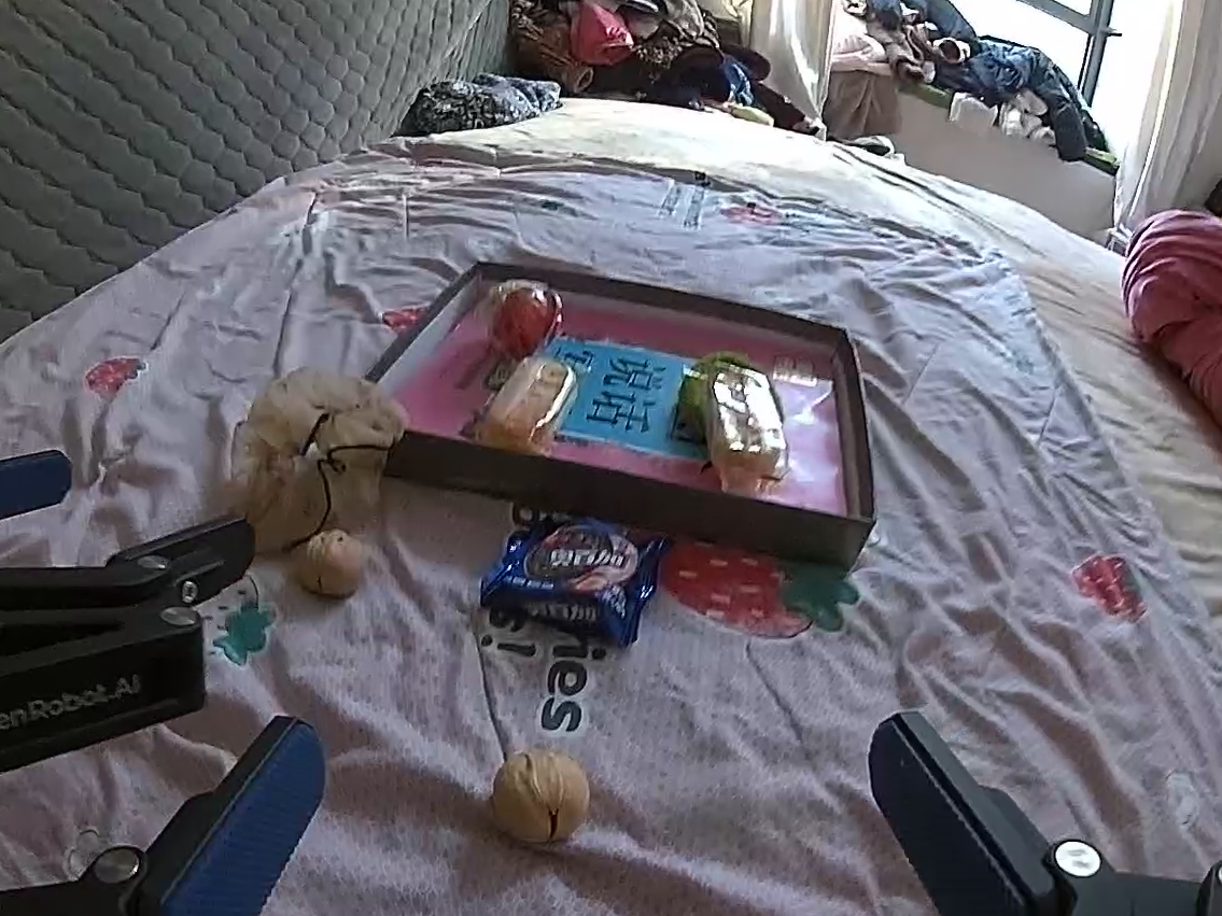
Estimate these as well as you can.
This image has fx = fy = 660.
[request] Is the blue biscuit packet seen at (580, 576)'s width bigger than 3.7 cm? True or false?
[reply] true
